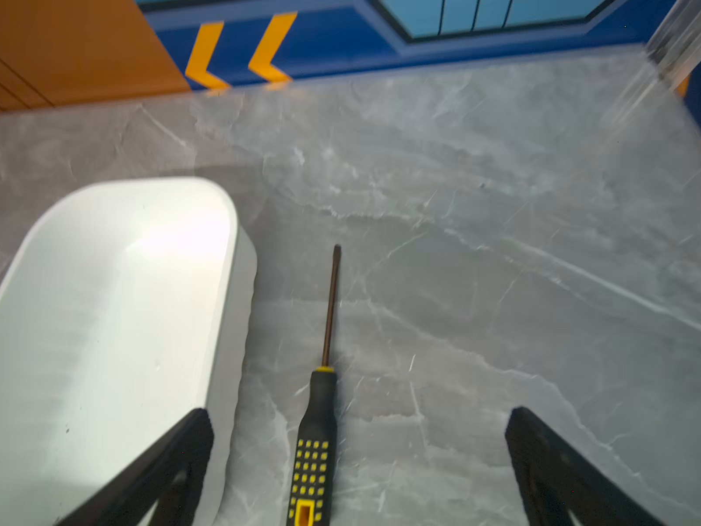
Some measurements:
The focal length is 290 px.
[request] Depth-wise, the spot at pixel (339, 66) or the spot at pixel (154, 389): which comes first?
[reply] spot at pixel (154, 389)
[request] Estimate how far the spot at pixel (339, 66) lies from the spot at pixel (451, 28) in the physical scene. (in meters) Roughly is fine. Digits only.
[reply] 0.13
[request] How far is the spot at pixel (192, 422) from where the picture was taken? (in meters) Roughly is fine. Digits only.
[reply] 0.09
[request] Next, the distance between the spot at pixel (26, 487) and the spot at pixel (154, 389). (in meters) Roughly is fine. Digits only.
[reply] 0.09
[request] If you stretched a string from the spot at pixel (616, 173) straight to the spot at pixel (589, 286), how long would it be? (in meters) Roughly is fine. Digits only.
[reply] 0.11
